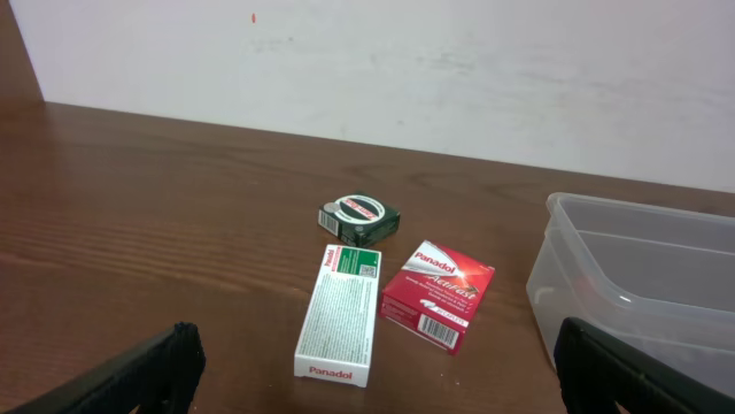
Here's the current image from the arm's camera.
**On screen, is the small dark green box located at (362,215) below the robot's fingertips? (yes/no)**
No.

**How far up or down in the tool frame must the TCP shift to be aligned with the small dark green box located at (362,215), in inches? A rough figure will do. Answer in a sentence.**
The TCP, moving up or down in the tool frame to center on the small dark green box located at (362,215), needs to go 4 inches down.

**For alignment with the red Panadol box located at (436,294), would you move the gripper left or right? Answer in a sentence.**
To reach the red Panadol box located at (436,294), the hand has to go right.

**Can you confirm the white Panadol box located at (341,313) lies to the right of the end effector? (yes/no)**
No.

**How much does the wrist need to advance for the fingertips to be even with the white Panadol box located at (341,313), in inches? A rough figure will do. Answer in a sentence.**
Along where the gripper points, the separation between its tips and the white Panadol box located at (341,313) is 6 inches.

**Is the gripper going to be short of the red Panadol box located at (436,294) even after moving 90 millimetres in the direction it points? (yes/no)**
Yes.

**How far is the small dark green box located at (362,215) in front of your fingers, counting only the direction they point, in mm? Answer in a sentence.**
Along the tool axis, the small dark green box located at (362,215) sits beyond the tool tip by 274 millimetres.

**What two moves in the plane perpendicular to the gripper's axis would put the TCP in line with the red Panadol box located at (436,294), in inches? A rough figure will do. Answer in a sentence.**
Aligning the claw with the red Panadol box located at (436,294) in the gripper frame takes 2 inches right and 5 inches down.

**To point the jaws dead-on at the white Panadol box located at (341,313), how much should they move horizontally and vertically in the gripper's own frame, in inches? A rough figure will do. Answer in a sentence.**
To center the white Panadol box located at (341,313) on the tool axis, the gripper moves 1 inch left and 5 inches down.

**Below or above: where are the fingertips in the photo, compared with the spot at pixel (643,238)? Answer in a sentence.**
In the photo, the fingertips are below the spot at pixel (643,238).

